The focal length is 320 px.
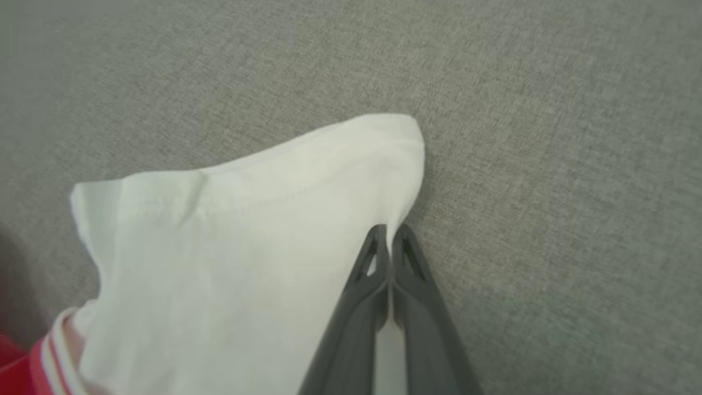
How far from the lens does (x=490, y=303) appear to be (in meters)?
0.088

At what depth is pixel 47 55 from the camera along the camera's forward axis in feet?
0.596

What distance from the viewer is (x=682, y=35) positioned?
10.5cm

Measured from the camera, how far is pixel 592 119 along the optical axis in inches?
3.96

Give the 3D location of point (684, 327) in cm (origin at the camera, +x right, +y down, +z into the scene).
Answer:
(8.9, 3.5, 7.5)

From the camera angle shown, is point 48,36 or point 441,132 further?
point 48,36

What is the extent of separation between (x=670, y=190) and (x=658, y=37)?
0.062 m

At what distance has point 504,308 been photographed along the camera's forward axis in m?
0.087

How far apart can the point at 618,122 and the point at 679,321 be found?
0.204 feet

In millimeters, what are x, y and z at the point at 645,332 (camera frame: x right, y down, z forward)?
(78, 36, 77)

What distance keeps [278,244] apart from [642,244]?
0.110m

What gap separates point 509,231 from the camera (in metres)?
0.094

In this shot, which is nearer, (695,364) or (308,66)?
(695,364)

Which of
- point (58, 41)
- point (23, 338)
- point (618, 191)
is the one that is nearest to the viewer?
point (618, 191)

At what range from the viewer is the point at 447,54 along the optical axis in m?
0.123

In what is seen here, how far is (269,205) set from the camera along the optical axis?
0.117m

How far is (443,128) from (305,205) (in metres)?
0.055

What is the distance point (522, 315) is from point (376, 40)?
0.114m

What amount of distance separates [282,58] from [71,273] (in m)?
0.118

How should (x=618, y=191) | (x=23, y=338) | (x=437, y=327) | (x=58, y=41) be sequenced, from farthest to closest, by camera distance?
(x=58, y=41), (x=23, y=338), (x=618, y=191), (x=437, y=327)

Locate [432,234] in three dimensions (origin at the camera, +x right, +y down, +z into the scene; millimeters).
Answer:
(25, 12, 99)

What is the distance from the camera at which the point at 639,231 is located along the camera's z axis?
85 mm
